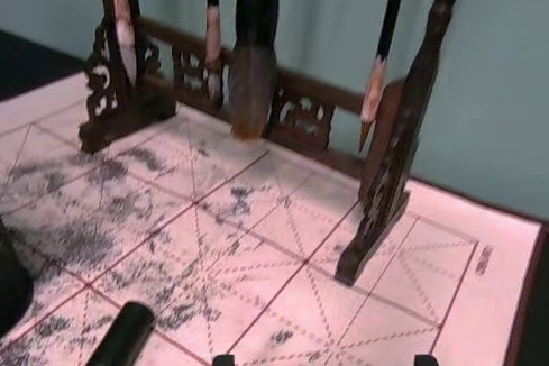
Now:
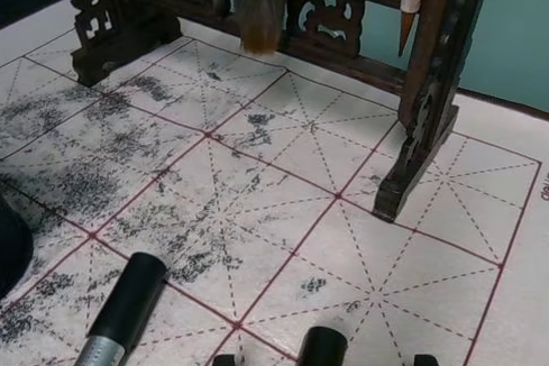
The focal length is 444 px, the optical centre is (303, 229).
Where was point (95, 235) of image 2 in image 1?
[91, 284]
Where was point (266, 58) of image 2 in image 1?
[250, 142]
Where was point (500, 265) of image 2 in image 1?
[439, 326]
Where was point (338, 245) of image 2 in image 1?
[304, 303]
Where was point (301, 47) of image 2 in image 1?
[280, 136]
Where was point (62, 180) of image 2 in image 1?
[63, 235]
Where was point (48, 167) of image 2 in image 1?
[50, 223]
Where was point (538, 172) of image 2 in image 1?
[474, 250]
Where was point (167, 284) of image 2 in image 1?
[154, 331]
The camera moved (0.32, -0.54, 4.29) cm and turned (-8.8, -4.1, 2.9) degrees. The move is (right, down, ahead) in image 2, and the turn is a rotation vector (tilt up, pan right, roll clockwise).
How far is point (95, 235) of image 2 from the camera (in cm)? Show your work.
Match in image 1: (91, 284)
Lens distortion: small
Without the rotation = (91, 284) rotated by (8.8, 4.1, -2.9) degrees = (132, 224)
Shift in x = 132 - 95 = 37 px
Pixels from centre = 132 - 303 = -171 px
Depth = (focal length * move right - pixels from centre * move ahead) / shift = (444 * 0.32 - (-171) * 4.29) / 37 = (142.08 - (-733.59)) / 37 = 875.67 / 37 = 23.7 cm
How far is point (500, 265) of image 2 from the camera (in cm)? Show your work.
Match in image 1: (439, 326)
Lens distortion: small
Without the rotation = (439, 326) rotated by (8.8, 4.1, -2.9) degrees = (475, 250)
Shift in x = 475 - 500 = -25 px
Pixels from centre = 475 - 303 = 172 px
Depth = (focal length * move right - pixels from centre * move ahead) / shift = (444 * 0.32 - 172 * 4.29) / (-25) = (142.08 - 737.88) / (-25) = -595.8 / (-25) = 23.8 cm
